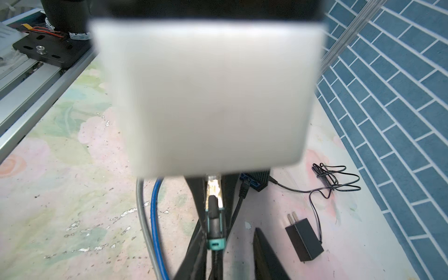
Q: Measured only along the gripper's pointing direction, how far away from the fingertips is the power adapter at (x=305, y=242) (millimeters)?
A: roughly 92 millimeters
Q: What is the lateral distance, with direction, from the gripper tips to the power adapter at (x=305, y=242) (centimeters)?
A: right 12.2 centimeters
